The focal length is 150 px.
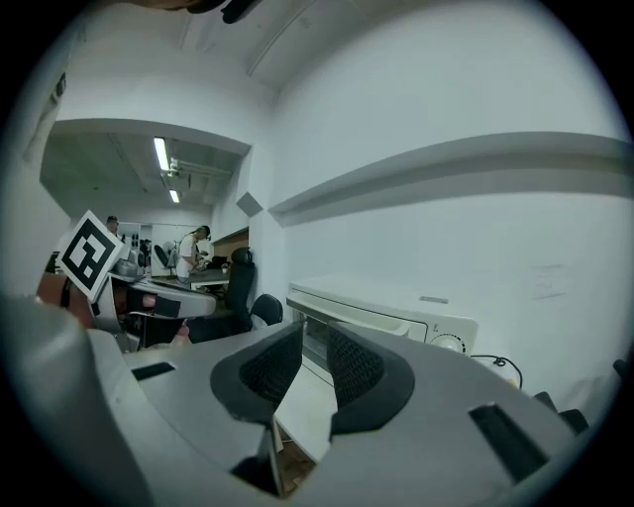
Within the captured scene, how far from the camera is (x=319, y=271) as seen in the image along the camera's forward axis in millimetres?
989

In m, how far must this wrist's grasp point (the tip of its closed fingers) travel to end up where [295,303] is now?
0.23

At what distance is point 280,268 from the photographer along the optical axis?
1.32m

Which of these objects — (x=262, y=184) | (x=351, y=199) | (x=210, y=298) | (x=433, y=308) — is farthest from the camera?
(x=262, y=184)

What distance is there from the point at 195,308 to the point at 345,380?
15.5 centimetres

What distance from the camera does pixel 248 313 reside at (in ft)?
4.06

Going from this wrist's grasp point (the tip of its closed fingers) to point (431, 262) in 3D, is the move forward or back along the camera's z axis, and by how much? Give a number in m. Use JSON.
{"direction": "forward", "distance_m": 0.411}

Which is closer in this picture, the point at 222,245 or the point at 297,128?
the point at 297,128

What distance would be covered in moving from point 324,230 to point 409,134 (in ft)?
2.28

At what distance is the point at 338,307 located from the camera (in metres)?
0.28

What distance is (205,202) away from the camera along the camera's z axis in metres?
4.54

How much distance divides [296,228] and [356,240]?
1.846 ft

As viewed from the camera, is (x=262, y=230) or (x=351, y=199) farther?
(x=262, y=230)

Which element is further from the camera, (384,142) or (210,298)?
(384,142)

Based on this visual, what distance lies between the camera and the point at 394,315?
0.21 m

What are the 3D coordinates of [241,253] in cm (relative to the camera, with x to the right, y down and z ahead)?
(-71.9, 3.5, 135.3)

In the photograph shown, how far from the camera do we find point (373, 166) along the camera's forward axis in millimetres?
582

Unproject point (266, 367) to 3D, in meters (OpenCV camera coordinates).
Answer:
(-0.027, 0.066, 0.068)

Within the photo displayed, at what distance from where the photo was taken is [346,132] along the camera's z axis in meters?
0.65

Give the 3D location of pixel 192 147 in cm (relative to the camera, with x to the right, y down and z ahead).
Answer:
(-243.8, -203.1, 210.0)

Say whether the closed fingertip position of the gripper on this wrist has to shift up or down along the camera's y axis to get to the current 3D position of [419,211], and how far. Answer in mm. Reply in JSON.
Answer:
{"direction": "up", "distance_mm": 217}

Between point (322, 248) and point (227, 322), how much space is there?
3.028 ft

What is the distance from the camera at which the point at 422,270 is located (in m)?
0.54

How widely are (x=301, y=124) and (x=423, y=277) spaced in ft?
4.18

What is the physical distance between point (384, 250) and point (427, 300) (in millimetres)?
486

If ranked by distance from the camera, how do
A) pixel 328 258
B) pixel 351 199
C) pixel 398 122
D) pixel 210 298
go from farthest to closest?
pixel 328 258 > pixel 351 199 > pixel 398 122 > pixel 210 298

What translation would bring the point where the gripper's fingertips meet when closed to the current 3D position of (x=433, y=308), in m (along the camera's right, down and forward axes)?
(0.183, 0.035, 0.075)
